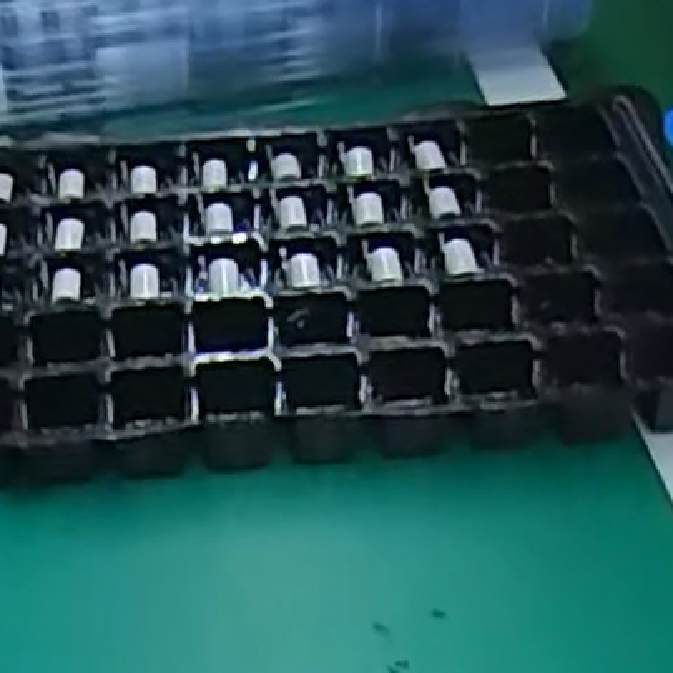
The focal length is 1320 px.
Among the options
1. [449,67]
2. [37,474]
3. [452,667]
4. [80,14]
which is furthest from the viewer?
[449,67]

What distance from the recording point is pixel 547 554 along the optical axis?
1.500ft

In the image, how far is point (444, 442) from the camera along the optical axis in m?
0.491

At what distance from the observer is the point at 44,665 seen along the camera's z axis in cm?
43.0

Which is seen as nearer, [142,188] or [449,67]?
[142,188]

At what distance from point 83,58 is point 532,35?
230 mm

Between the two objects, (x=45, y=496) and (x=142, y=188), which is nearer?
(x=45, y=496)

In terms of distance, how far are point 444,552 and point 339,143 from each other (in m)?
0.216

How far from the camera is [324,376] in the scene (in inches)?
19.75

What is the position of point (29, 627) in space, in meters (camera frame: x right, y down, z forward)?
(-0.105, 0.099, 0.440)

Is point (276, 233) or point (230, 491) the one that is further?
point (276, 233)

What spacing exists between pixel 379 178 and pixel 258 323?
0.109 meters

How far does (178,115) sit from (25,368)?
0.212 meters

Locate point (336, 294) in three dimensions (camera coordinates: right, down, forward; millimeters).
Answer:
(0, -16, 530)

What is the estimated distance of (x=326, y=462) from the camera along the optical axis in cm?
49.3

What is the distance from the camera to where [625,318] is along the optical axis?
51.5 cm

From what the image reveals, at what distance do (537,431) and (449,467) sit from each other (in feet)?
0.115

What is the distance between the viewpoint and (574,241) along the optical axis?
0.561m

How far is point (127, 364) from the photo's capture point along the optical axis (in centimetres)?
49.8

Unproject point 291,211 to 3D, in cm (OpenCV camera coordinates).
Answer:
(-2.0, -5.4, 57.5)

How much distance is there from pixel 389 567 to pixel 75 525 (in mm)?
114

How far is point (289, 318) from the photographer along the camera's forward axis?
0.526m

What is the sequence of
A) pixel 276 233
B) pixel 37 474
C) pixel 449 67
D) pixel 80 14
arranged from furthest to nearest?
1. pixel 449 67
2. pixel 80 14
3. pixel 276 233
4. pixel 37 474
